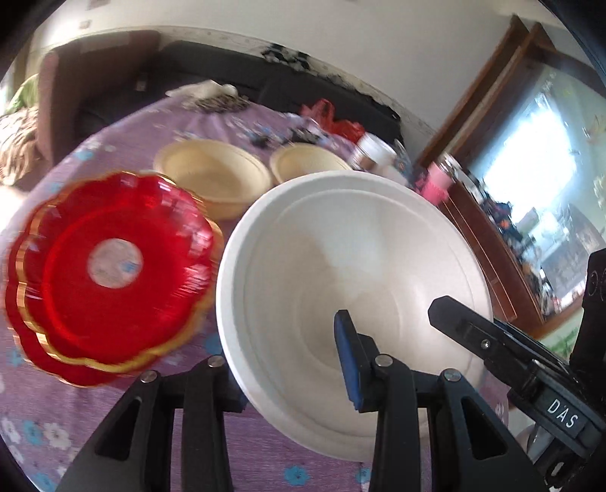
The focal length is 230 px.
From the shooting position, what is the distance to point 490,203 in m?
0.96

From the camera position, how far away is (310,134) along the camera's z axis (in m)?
0.43

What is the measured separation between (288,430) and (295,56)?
5.558 feet

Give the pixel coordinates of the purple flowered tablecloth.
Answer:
(87, 411)

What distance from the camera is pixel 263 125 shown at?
50.3 cm

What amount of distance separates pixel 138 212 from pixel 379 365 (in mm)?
200

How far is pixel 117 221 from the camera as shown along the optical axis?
146 millimetres

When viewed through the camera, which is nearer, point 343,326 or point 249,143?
point 343,326

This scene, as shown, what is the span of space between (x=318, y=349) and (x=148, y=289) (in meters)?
0.12

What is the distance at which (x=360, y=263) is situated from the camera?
0.15 m

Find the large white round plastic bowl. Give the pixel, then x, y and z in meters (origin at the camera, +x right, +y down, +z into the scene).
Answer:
(352, 303), at (0.032, 0.031, 0.144)

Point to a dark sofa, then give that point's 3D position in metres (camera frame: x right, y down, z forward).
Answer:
(227,75), at (-0.448, -1.090, 1.045)

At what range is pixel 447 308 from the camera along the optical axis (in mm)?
103

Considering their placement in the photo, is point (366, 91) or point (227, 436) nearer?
point (227, 436)

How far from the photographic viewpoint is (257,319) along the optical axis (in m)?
0.10

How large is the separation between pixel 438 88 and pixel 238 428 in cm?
219.6

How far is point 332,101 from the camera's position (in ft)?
4.01

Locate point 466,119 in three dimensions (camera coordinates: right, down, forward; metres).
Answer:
(1.223, -1.004, 1.170)

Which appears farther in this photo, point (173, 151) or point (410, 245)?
point (173, 151)

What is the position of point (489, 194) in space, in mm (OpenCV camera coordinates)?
(1124, -361, 1017)
